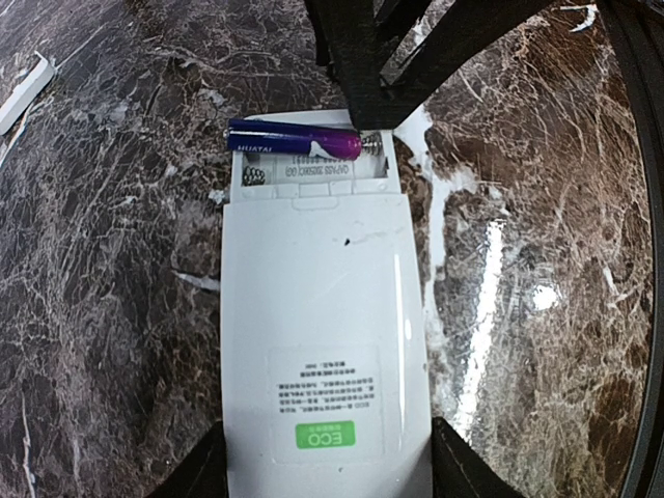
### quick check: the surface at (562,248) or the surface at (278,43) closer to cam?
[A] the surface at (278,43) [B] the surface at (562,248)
B

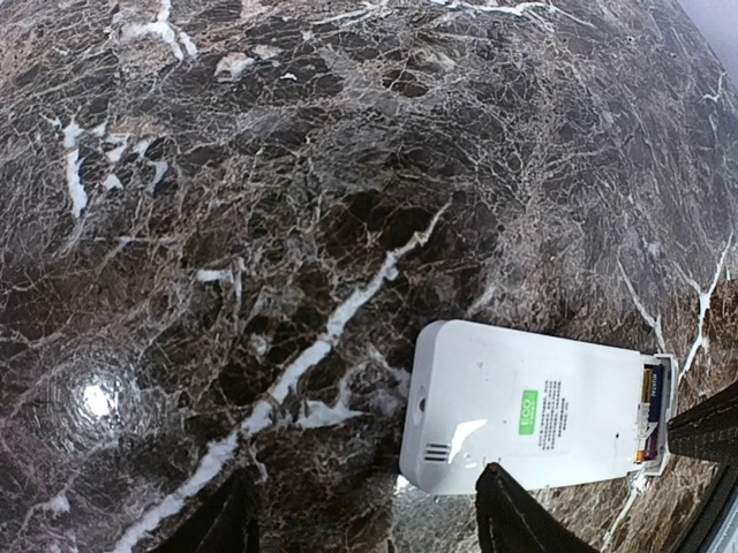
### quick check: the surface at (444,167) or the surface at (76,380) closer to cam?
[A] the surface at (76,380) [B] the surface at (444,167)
A

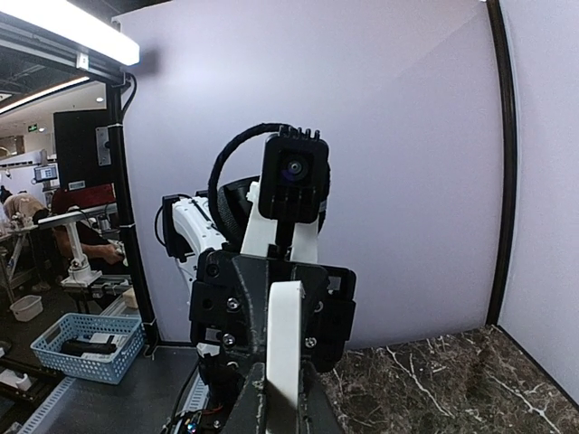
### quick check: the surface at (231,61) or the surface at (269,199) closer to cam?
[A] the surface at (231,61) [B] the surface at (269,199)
B

